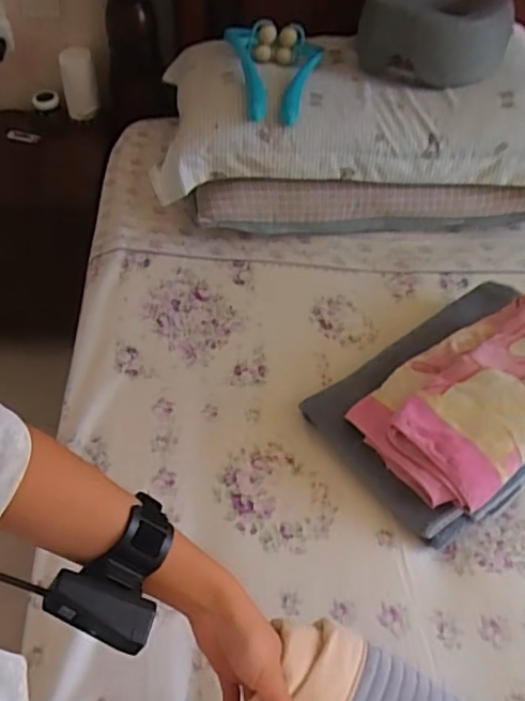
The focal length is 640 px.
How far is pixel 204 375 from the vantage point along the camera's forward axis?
1.031 meters

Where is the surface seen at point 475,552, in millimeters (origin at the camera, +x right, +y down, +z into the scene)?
(275, 264, 840)

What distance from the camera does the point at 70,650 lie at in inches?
27.93

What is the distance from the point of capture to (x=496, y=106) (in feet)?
3.617

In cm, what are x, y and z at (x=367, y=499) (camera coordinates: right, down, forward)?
(14.1, 20.2, 86.9)

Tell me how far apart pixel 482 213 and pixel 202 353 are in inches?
22.30

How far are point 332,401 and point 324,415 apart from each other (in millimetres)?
24

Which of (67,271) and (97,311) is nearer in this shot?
(97,311)

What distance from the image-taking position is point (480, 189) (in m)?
1.156

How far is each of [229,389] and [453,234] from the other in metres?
0.530

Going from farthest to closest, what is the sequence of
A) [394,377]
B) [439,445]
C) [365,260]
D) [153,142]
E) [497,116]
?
[153,142] > [365,260] > [497,116] > [394,377] > [439,445]

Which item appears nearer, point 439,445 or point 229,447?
point 439,445

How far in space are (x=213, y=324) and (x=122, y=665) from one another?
566mm

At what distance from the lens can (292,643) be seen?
0.462 meters

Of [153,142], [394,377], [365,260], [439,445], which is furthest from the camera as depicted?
[153,142]

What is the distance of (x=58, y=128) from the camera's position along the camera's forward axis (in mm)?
1519

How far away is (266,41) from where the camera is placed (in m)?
1.173

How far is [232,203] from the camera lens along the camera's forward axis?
3.829 ft

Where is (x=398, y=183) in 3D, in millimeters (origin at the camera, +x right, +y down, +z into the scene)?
(230, -284, 1143)

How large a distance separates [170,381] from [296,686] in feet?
2.056

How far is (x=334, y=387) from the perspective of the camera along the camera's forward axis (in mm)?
967

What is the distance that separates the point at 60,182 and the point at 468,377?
102.5cm

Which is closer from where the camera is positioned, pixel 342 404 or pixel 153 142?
pixel 342 404
